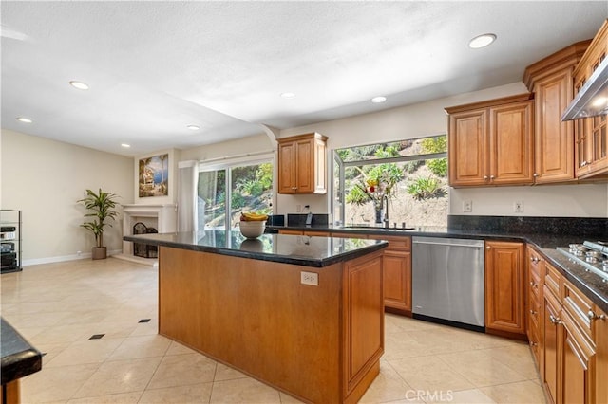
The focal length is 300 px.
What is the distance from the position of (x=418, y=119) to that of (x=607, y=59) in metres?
2.70

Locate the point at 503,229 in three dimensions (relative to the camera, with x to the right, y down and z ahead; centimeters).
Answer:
(205, 28, 307)

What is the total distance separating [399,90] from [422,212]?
150cm

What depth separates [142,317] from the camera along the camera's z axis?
319cm

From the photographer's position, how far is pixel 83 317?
10.4 ft

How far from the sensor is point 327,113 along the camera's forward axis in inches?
160

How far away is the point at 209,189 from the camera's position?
625cm

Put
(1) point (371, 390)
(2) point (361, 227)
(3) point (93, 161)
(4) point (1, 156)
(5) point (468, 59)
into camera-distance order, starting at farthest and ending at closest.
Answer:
1. (3) point (93, 161)
2. (4) point (1, 156)
3. (2) point (361, 227)
4. (5) point (468, 59)
5. (1) point (371, 390)

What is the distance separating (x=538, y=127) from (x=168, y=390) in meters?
3.50

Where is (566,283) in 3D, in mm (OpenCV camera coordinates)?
(1171, 362, 1329)

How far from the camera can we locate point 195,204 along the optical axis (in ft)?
20.5

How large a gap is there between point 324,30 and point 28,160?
6.77 meters

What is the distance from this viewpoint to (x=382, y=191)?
380 centimetres

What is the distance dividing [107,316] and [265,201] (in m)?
2.85

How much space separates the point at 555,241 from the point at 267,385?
7.58 ft

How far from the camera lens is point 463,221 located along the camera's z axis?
331 centimetres

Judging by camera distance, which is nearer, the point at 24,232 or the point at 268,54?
the point at 268,54

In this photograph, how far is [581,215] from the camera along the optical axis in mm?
2721

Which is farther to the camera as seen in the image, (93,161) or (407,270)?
(93,161)

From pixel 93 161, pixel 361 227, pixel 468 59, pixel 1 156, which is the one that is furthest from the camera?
pixel 93 161

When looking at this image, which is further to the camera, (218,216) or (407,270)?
(218,216)

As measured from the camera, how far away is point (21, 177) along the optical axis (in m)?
5.84

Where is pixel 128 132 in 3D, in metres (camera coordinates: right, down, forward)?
(-3.29, -1.31, 5.60)
